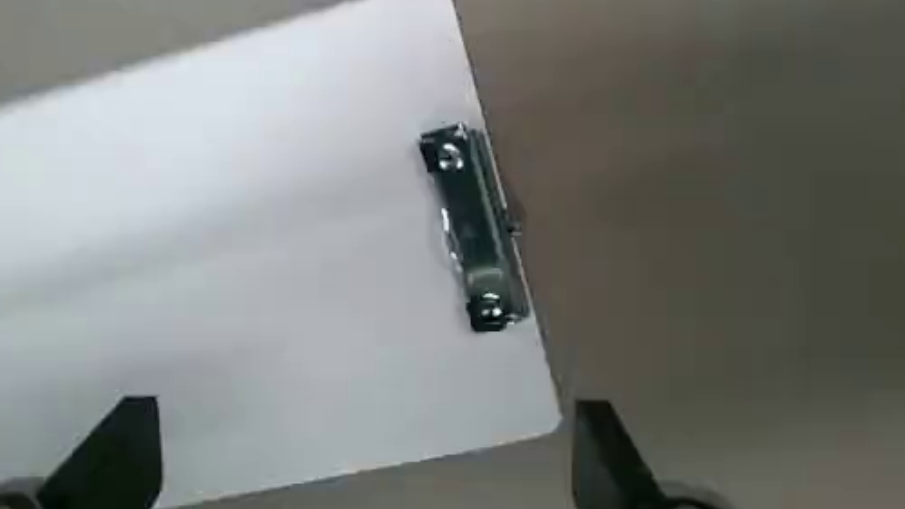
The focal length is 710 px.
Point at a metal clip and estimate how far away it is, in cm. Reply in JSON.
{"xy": [473, 227], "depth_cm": 30.8}
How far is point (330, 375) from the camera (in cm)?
34.3
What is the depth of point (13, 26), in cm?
30.7
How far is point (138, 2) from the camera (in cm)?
30.1
